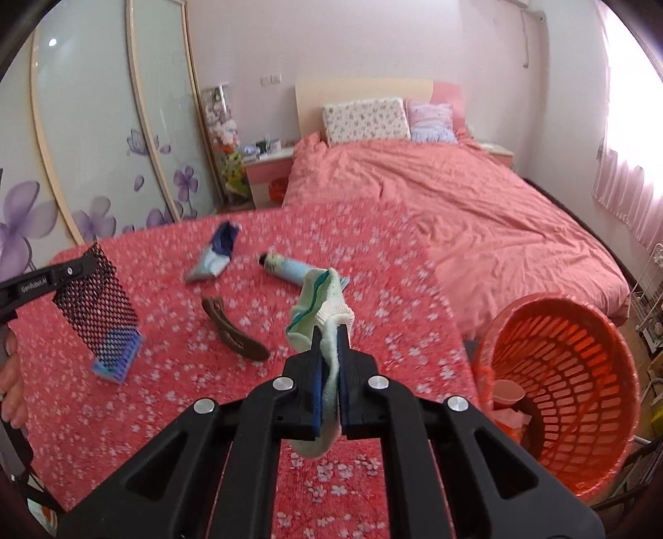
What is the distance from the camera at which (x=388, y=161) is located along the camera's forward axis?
143.9 centimetres

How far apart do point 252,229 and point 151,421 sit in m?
0.328

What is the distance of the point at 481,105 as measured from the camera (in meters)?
1.795

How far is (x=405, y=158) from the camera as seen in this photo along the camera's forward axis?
4.896 ft

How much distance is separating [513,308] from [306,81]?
2.184 meters

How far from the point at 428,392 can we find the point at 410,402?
146mm

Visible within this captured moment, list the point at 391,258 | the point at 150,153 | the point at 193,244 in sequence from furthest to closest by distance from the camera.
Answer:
1. the point at 150,153
2. the point at 193,244
3. the point at 391,258

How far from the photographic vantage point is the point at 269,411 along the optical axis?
6.5 cm

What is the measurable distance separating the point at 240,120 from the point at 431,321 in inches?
91.53

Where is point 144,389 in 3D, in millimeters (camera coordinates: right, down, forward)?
(-198, 127, 195)

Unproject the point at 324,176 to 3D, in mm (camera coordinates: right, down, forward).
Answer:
(-33, -488, 1277)

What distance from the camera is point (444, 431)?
0.061m

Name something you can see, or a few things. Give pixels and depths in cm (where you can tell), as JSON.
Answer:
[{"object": "green sock", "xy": [321, 308], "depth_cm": 13.2}, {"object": "black mesh", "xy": [95, 305]}]

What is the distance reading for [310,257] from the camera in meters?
0.339

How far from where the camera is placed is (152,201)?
1306mm

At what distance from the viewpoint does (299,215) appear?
0.436 m

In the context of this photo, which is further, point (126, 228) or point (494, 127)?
point (494, 127)

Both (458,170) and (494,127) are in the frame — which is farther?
(494,127)
